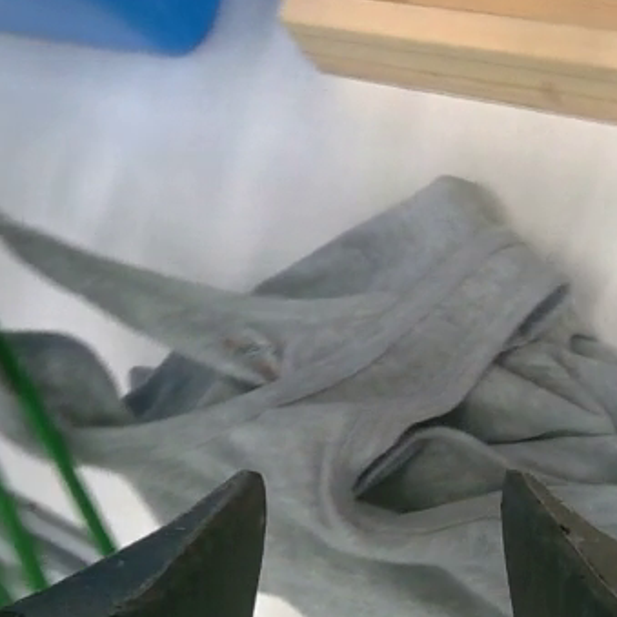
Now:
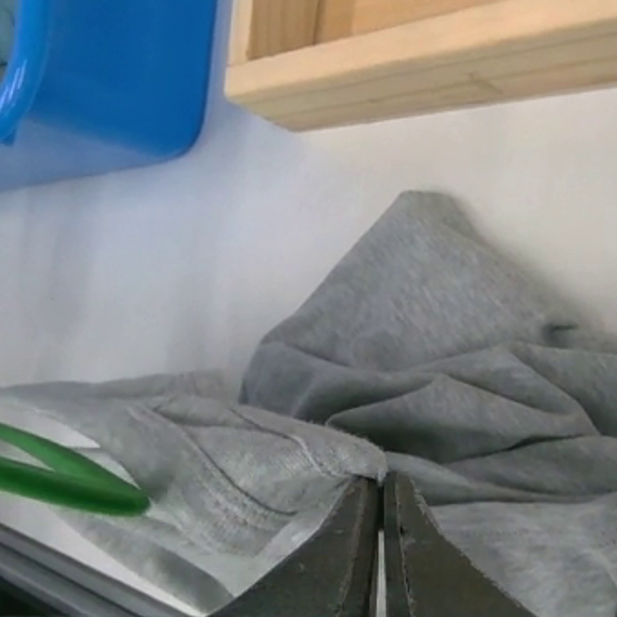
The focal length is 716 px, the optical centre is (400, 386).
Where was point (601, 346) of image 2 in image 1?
[616, 364]
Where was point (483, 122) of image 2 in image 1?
[532, 126]
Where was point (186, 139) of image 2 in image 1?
[193, 43]
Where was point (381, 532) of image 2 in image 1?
on the gripper
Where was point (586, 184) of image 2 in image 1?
out of view
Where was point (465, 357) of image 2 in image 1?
[500, 349]
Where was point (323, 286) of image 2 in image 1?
[334, 241]
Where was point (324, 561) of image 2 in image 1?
on the gripper
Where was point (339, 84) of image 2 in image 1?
[412, 49]
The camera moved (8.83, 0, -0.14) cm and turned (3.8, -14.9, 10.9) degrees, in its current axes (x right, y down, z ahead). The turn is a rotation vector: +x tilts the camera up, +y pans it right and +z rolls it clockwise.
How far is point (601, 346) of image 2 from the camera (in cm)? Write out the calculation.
Same point in image 1: (616, 364)
Lens distortion: small
With the camera's turn undone = (616, 364) rotated by (-3.8, 14.9, -10.9) degrees = (835, 347)
Disparity in x = 835 - 601 = 234 px
Pixels from centre = 835 - 400 = 435 px
Depth = (focal length · move right - pixels from centre · move ahead) / disparity = (716 · 8.83 - 435 · (-0.14)) / 234 = (6322.28 - (-60.9)) / 234 = 6383.18 / 234 = 27.3 cm
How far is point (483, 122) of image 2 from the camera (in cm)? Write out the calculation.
Same point in image 1: (532, 126)
Lens distortion: small
With the camera's turn undone = (532, 126) rotated by (-3.8, 14.9, -10.9) degrees = (680, 122)
Disparity in x = 680 - 483 = 197 px
Pixels from centre = 680 - 400 = 280 px
Depth = (focal length · move right - pixels from centre · move ahead) / disparity = (716 · 8.83 - 280 · (-0.14)) / 197 = (6322.28 - (-39.2)) / 197 = 6361.48 / 197 = 32.3 cm
